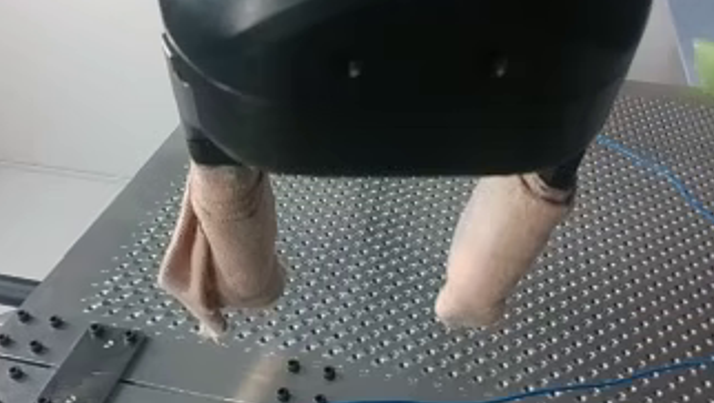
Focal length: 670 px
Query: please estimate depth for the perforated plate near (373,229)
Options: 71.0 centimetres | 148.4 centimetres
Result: 71.0 centimetres
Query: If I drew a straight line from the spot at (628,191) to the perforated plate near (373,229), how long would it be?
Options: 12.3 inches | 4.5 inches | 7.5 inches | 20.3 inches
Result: 12.3 inches
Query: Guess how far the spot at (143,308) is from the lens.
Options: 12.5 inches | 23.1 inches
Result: 23.1 inches
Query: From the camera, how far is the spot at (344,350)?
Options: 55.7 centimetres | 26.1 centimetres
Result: 55.7 centimetres
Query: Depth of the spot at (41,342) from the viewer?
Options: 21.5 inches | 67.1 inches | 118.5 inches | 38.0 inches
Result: 21.5 inches
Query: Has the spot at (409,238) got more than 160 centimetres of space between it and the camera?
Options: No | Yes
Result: No
